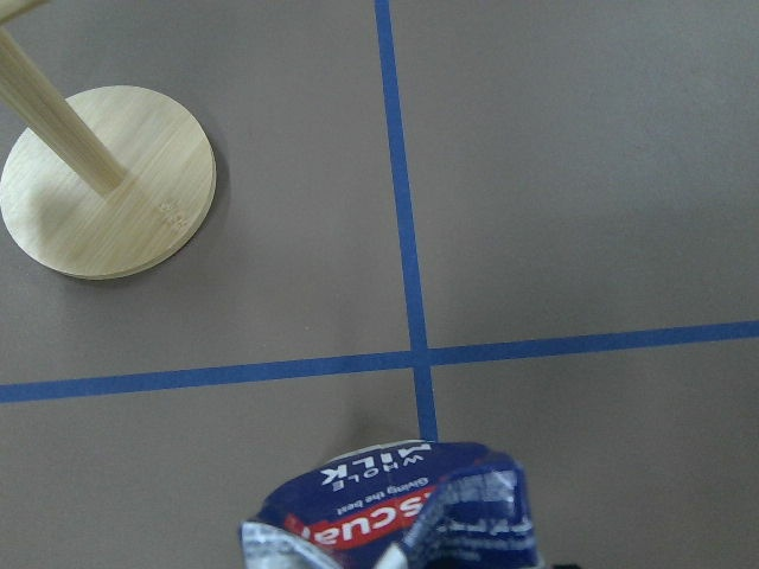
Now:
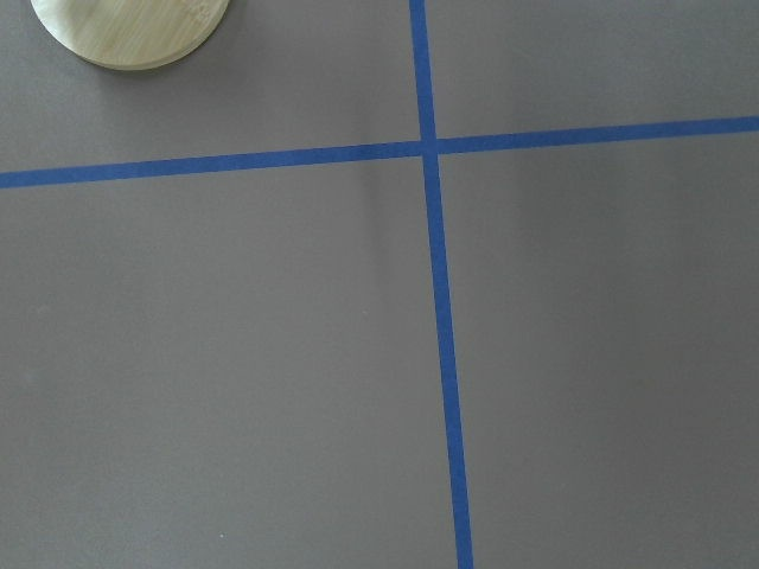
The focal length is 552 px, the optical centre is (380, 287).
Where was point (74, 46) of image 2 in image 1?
[39, 255]
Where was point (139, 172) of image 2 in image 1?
[96, 389]
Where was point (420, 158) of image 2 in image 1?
[410, 369]
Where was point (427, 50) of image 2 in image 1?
[415, 255]
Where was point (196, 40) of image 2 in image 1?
[170, 250]
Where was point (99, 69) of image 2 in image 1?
[63, 278]
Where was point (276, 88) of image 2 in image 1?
[254, 296]
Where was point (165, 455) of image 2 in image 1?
out of view
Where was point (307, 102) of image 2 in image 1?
[287, 310]
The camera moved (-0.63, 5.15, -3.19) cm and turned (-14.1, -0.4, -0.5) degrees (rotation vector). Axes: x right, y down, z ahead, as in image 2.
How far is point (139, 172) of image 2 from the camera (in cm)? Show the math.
Same point in image 1: (96, 389)
Lens distortion: small
Corrected for the turn = (96, 389) rotated by (14.1, 0.4, 0.5) degrees = (105, 249)
Disparity in y = 249 - 172 = 77 px
Pixels from centre = 249 - 287 = -38 px
Depth = (focal length * move down - pixels from centre * move ahead) / disparity = (552 * 5.15 - (-38) * (-3.19)) / 77 = (2842.8 - 121.22) / 77 = 2721.58 / 77 = 35.3 cm
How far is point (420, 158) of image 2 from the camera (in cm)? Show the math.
Same point in image 1: (410, 369)
Lens distortion: small
Corrected for the turn = (410, 369) rotated by (14.1, 0.4, 0.5) degrees = (414, 233)
Disparity in y = 233 - 158 = 75 px
Pixels from centre = 233 - 287 = -54 px
Depth = (focal length * move down - pixels from centre * move ahead) / disparity = (552 * 5.15 - (-54) * (-3.19)) / 75 = (2842.8 - 172.26) / 75 = 2670.54 / 75 = 35.6 cm
